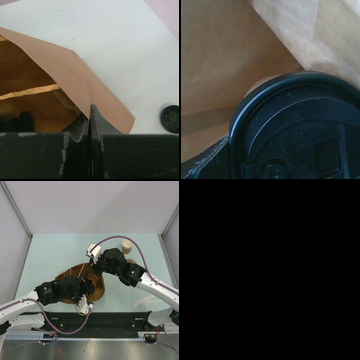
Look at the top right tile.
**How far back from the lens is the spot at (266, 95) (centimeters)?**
12.5

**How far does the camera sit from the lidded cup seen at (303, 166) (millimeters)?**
119

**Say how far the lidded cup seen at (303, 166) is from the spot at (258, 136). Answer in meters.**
0.026

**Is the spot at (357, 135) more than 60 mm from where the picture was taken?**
yes

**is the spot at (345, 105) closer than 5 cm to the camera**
no

